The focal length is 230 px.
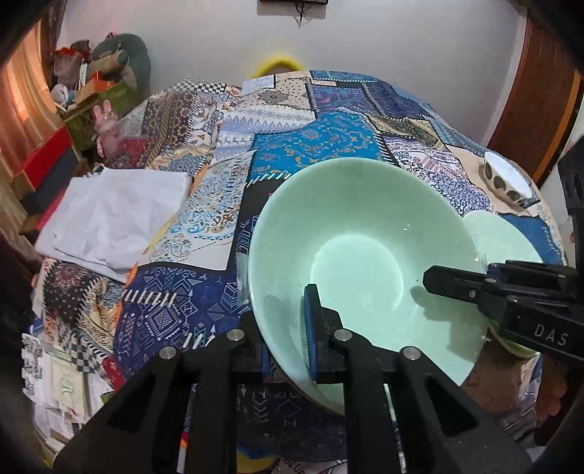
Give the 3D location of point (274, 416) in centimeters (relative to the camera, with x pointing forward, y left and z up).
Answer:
(12.0, 1.3, -12.7)

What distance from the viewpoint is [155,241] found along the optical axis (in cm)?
25.0

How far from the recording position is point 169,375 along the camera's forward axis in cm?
5.2

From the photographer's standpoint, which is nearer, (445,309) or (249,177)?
(445,309)

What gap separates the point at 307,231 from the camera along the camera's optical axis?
0.443ft

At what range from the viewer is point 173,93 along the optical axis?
61.5 centimetres

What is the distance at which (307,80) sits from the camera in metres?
0.643

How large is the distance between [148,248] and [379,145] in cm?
39.0

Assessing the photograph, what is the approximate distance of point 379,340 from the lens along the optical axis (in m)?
0.126

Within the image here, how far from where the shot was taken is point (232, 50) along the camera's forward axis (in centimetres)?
101.6

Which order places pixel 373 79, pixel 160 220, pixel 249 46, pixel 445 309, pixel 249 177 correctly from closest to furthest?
1. pixel 445 309
2. pixel 249 177
3. pixel 160 220
4. pixel 373 79
5. pixel 249 46

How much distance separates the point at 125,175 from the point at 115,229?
148mm

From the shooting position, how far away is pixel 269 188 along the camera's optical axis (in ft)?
0.858

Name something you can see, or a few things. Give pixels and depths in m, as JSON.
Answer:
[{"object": "folded white cloth", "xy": [110, 222], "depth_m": 0.382}]

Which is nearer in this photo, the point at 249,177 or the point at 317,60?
the point at 249,177

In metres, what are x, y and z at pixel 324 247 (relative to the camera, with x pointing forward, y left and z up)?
(0.147, -0.021, -0.007)

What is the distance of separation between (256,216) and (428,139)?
510 millimetres

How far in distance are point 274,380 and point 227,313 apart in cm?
6.3
